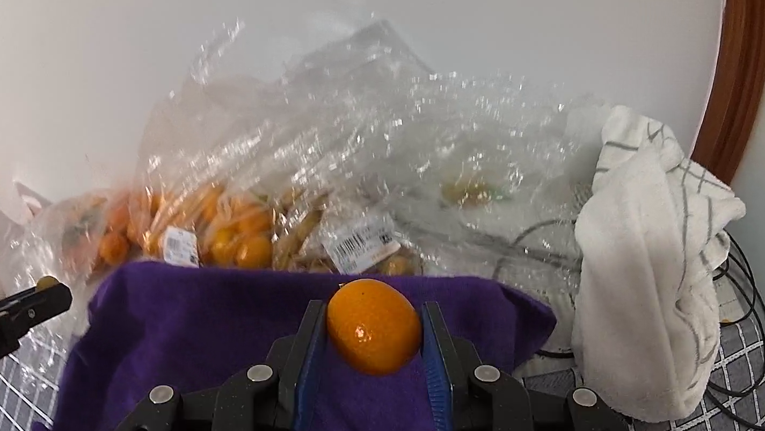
Q: From this photo, how wide is the small orange fruit near x=373, y=327 in mm? Just the number.
A: 34
Q: Please tell me the depth of the small orange fruit near x=373, y=327 as seen from the camera. Use mm. Just the number.
A: 101
Q: How far is the white cloth near x=651, y=235 to the small orange fruit near x=373, y=327 in mm? Just the number.
A: 183
